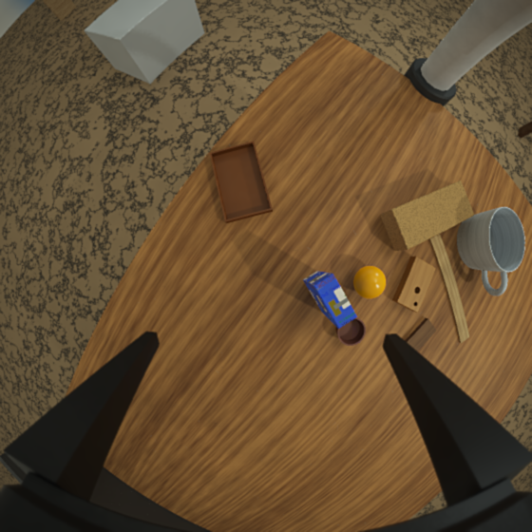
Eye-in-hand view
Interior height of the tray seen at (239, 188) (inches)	0.4
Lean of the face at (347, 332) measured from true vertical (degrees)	89
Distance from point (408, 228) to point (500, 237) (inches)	7.5
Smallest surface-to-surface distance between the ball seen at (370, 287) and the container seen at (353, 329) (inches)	1.0
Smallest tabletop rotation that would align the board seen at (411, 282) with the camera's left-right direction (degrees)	64
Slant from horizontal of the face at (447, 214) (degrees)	0
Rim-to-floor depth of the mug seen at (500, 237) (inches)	2.6
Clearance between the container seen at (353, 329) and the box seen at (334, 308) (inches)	0.7
